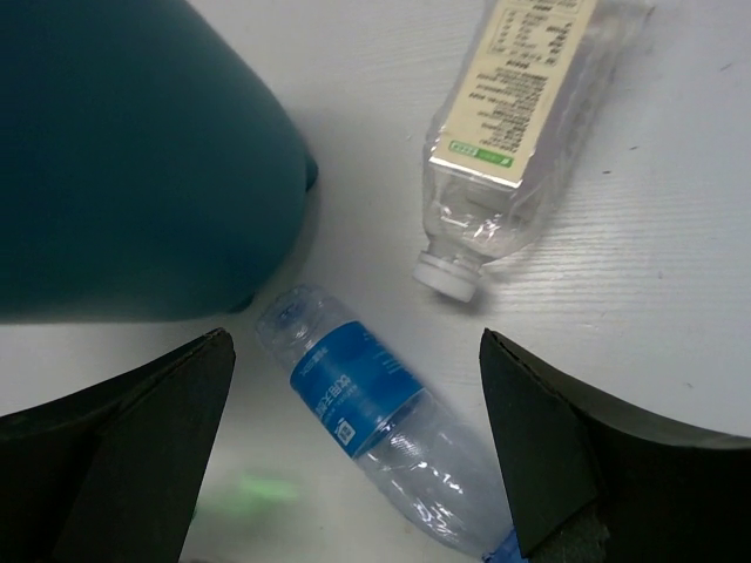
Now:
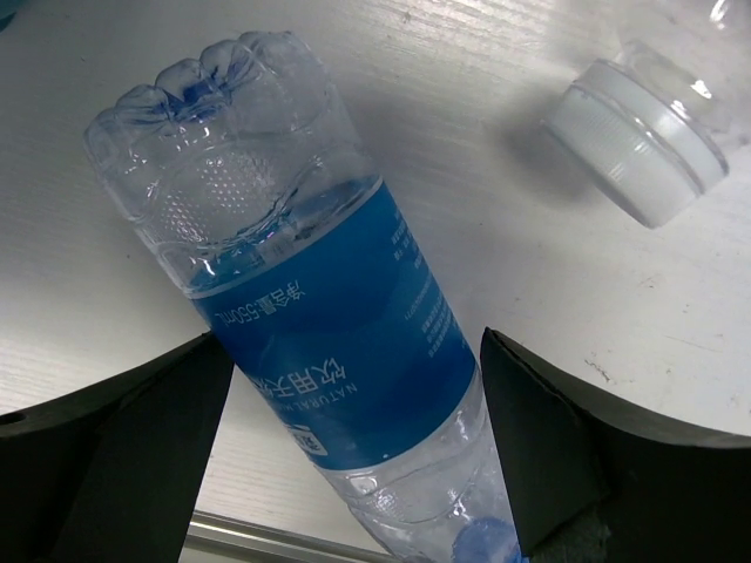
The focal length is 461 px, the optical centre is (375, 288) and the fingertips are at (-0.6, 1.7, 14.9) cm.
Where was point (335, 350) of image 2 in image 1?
[345, 374]
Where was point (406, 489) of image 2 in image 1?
[395, 448]
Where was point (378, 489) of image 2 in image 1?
[382, 453]
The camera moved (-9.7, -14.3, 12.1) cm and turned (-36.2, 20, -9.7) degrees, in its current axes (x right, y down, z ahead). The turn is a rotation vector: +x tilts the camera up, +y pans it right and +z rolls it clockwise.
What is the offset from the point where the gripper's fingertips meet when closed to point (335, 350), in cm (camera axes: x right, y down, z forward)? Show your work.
Same point in image 1: (345, 374)
Lens distortion: small
Without the rotation = (345, 374) rotated by (36.2, -20, 9.7) degrees = (166, 33)
Parallax in y = 33 - 350 = -317 px
Pixels from centre = 33 - 288 = -255 px
Depth = (focal length * move down - pixels from centre * move ahead) / parallax = (461 * (-14.3) - (-255) * 12.1) / (-317) = (-6592.3 - (-3085.5)) / (-317) = -3506.8 / (-317) = 11.1 cm
Right of the camera = (x - centre x) * depth / focal length = (335 - 375) * 11.1 / 461 = -1.0 cm
Down from the camera = (y - centre y) * depth / focal length = (350 - 288) * 11.1 / 461 = 1.5 cm
From the fingertips = (right, down, depth) - fingertips = (-1.0, 1.5, 11.1) - (-0.6, 1.7, 14.9) = (-0.4, -0.2, -3.8) cm
Would the fingertips close on that exact spot? no
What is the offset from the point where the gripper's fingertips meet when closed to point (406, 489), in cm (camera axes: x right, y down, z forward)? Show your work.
Same point in image 1: (395, 448)
Lens distortion: small
Without the rotation = (395, 448) rotated by (36.2, -20, 9.7) degrees = (222, 131)
Parallax in y = 131 - 489 = -358 px
Pixels from centre = 131 - 288 = -157 px
Depth = (focal length * move down - pixels from centre * move ahead) / parallax = (461 * (-14.3) - (-157) * 12.1) / (-358) = (-6592.3 - (-1899.7)) / (-358) = -4692.6 / (-358) = 13.1 cm
Right of the camera = (x - centre x) * depth / focal length = (406 - 375) * 13.1 / 461 = 0.9 cm
Down from the camera = (y - centre y) * depth / focal length = (489 - 288) * 13.1 / 461 = 5.7 cm
From the fingertips = (right, down, depth) - fingertips = (0.9, 5.7, 13.1) - (-0.6, 1.7, 14.9) = (1.5, 4.0, -1.8) cm
Would the fingertips close on that exact spot? maybe
